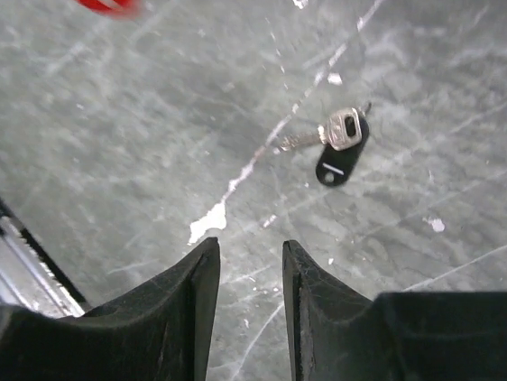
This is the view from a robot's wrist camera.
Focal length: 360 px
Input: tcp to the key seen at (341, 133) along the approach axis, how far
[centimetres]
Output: Still 9.7 cm.
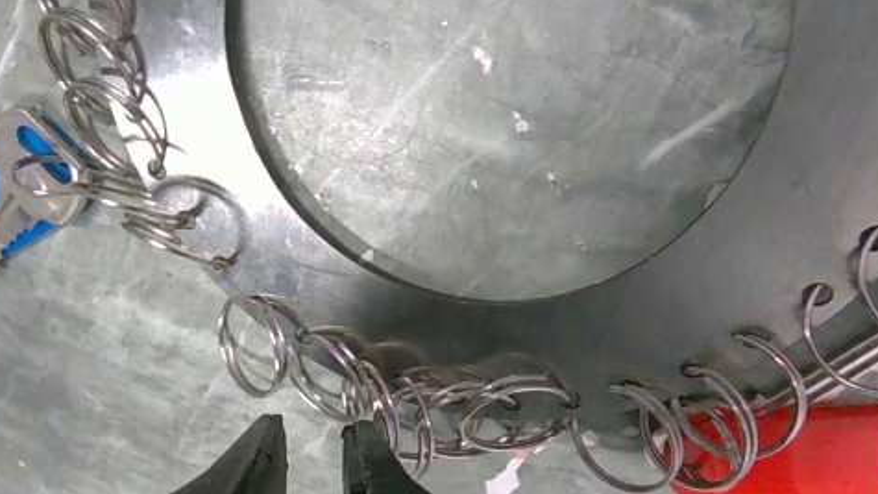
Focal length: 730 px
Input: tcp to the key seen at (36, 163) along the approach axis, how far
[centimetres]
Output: Still 4.6 cm.
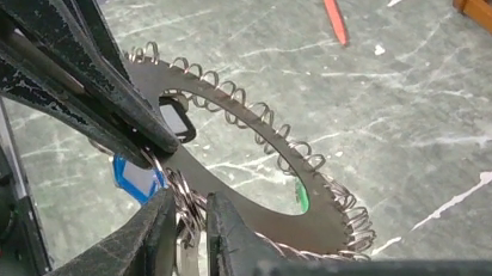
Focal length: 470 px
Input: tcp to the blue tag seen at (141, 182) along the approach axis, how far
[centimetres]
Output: Still 3.5 cm.
